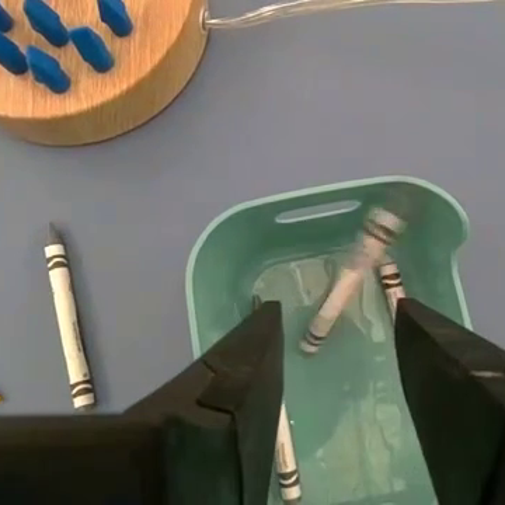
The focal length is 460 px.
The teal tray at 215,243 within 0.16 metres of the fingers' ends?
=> yes
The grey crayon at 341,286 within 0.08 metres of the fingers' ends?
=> no
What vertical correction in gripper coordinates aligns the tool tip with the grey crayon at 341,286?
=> down 0.035 metres
